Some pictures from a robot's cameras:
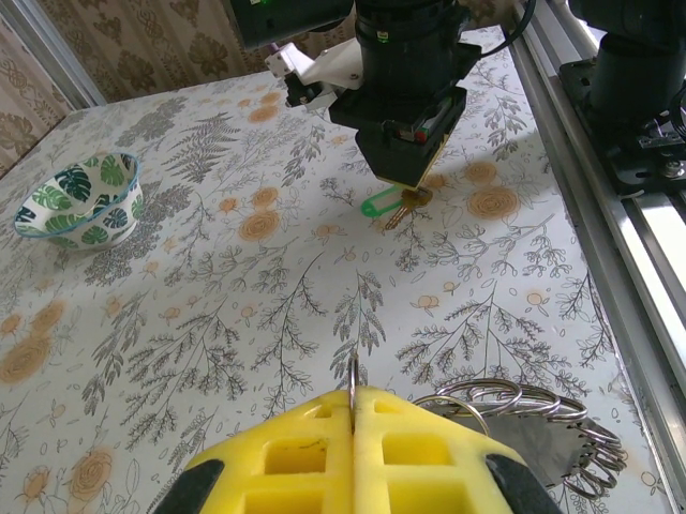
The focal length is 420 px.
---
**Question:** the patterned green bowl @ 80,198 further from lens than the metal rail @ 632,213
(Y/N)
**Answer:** Y

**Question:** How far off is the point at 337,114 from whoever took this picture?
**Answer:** Approx. 26.6 cm

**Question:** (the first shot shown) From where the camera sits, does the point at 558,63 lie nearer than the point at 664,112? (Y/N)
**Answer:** N

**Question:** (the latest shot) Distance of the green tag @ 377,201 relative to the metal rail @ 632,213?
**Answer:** Approx. 19.1 cm

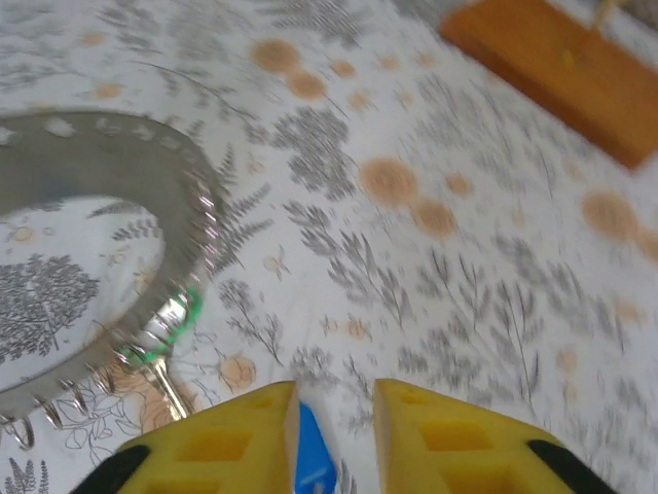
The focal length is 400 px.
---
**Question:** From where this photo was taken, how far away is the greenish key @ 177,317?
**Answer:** Approx. 22.1 cm

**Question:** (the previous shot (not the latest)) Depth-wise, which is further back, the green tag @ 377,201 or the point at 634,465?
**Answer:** The green tag @ 377,201

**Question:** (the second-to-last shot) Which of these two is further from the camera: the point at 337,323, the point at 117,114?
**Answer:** The point at 117,114

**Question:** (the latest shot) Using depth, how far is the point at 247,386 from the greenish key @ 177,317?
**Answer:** Approx. 5.4 cm

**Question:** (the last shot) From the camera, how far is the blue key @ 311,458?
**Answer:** Approx. 19.0 cm

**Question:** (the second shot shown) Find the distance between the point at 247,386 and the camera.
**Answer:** Approx. 21.0 cm

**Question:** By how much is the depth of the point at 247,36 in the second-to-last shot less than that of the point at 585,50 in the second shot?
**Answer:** 17.1 cm

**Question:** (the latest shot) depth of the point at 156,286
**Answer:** Approx. 22.7 cm

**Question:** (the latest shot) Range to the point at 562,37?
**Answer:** Approx. 37.2 cm

